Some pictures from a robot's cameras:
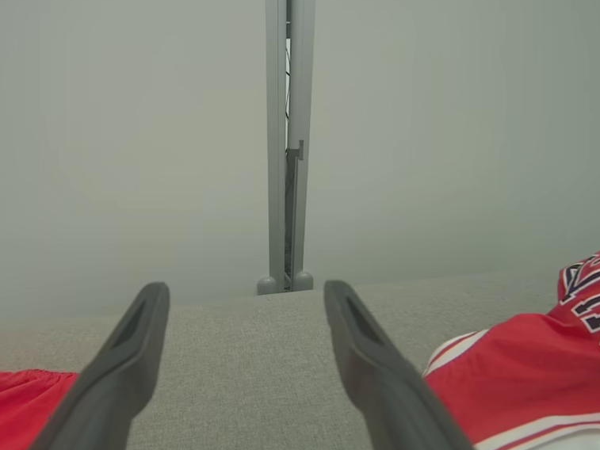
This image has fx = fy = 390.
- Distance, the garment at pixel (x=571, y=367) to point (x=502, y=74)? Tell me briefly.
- It comes to 60.8 centimetres.
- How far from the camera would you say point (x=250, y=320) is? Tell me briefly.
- Approximately 43.2 centimetres.
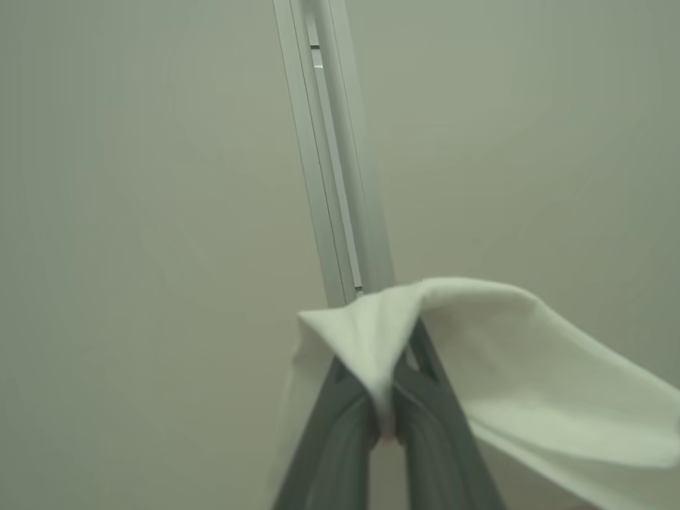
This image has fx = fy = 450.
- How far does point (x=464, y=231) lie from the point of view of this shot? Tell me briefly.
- It's roughly 51.5 centimetres from the lens.
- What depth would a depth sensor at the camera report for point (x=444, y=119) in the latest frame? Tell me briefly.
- Depth: 51.9 centimetres.
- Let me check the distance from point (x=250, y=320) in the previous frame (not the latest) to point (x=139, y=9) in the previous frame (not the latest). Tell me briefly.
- roughly 49.0 centimetres
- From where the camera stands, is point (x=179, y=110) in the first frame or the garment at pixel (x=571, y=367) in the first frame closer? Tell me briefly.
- The garment at pixel (x=571, y=367) in the first frame, it seems.
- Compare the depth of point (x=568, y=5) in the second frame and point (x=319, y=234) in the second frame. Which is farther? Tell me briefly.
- The farther one is point (x=568, y=5) in the second frame.
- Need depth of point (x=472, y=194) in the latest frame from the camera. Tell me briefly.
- Roughly 52.0 centimetres.
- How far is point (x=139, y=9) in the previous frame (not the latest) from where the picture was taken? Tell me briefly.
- I'd say 58.0 centimetres.
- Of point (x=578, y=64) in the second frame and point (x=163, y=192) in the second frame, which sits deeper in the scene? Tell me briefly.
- Point (x=578, y=64) in the second frame is farther.
